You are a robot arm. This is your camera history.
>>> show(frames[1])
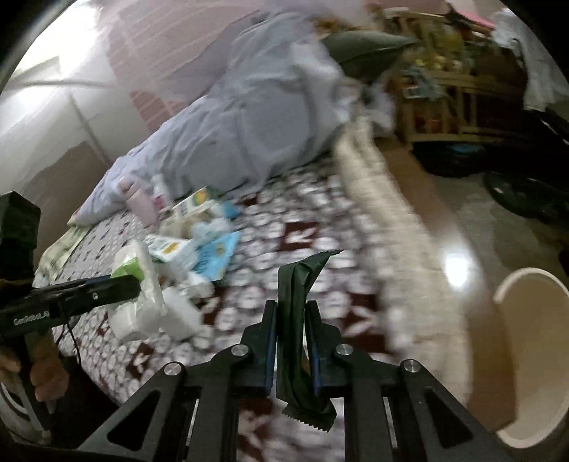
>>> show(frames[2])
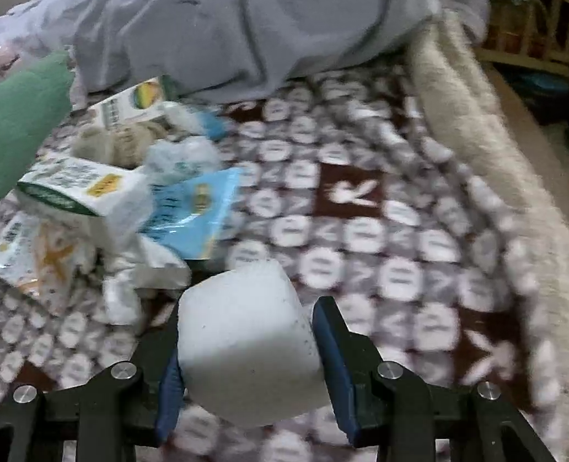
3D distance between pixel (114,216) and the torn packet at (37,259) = 10.7 cm
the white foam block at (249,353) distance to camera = 8.2 cm
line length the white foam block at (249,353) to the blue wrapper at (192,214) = 16.5 cm
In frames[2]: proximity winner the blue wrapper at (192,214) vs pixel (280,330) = pixel (280,330)
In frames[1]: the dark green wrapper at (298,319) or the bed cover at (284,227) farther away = the bed cover
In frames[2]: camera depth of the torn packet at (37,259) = 22.2 cm
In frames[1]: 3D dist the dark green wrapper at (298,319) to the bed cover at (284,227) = 21.9 cm
